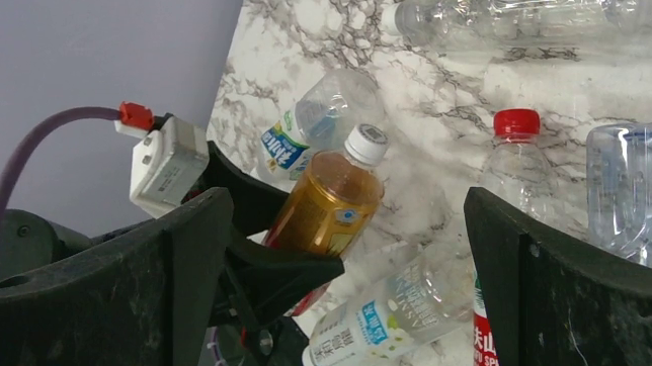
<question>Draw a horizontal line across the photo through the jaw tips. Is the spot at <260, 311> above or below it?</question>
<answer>below</answer>
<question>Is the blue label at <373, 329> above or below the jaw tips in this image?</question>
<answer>below</answer>
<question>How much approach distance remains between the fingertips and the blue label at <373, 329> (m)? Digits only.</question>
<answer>0.028</answer>
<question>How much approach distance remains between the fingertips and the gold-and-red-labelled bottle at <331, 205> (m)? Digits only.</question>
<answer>0.087</answer>
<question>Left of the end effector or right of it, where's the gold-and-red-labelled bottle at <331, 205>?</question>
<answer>left</answer>
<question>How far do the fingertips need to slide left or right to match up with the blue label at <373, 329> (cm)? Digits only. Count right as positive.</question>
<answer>1.3</answer>
